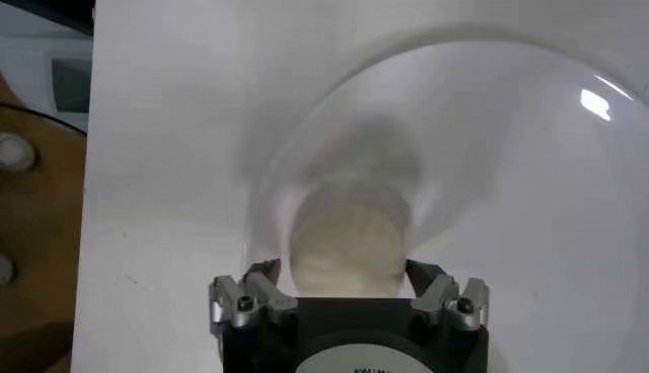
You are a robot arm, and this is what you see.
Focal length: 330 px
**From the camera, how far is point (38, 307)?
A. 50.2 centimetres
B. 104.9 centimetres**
B

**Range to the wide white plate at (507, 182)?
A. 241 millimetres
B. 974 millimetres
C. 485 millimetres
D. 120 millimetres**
A

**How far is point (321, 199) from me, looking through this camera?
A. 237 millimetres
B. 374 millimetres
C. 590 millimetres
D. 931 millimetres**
A

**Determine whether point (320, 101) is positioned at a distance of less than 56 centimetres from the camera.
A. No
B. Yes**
B

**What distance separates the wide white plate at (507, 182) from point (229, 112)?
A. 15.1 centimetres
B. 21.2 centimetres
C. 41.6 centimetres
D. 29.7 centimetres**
B

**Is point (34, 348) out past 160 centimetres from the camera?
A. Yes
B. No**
B

